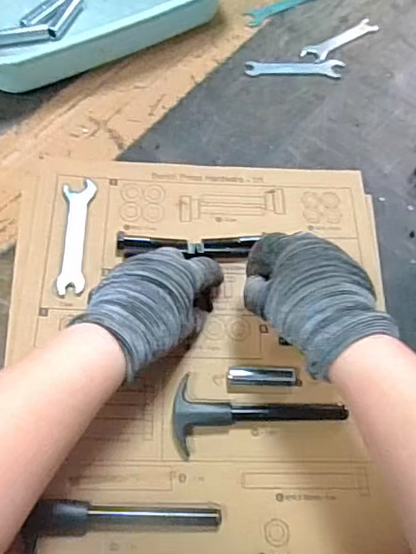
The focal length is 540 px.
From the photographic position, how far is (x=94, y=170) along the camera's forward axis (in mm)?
499

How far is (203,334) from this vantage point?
433 mm

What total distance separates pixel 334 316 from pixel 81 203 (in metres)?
0.256

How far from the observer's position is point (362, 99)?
604 millimetres

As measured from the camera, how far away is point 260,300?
369 mm

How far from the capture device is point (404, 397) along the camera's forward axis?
0.967 ft

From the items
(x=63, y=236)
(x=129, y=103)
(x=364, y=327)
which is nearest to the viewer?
(x=364, y=327)

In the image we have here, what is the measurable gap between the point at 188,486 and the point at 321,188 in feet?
0.956

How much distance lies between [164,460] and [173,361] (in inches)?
2.91

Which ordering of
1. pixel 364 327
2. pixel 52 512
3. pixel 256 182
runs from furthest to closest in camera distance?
pixel 256 182 > pixel 52 512 > pixel 364 327

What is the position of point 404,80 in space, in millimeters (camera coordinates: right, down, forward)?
(227, -227, 628)

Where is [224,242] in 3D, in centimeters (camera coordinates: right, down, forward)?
(1.5, -3.0, 46.9)

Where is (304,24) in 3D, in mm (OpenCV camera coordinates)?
(116, -303, 651)

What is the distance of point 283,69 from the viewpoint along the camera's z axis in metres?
0.611

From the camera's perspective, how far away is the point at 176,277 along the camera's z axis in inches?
14.38

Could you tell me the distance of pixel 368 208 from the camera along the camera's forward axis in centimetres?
50.8

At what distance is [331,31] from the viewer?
0.651 meters

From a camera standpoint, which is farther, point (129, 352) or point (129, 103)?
point (129, 103)

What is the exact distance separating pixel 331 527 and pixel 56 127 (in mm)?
436

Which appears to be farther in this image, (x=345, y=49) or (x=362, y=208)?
(x=345, y=49)

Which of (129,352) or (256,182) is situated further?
(256,182)

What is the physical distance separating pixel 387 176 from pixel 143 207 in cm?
25.6

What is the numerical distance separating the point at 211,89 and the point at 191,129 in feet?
0.206
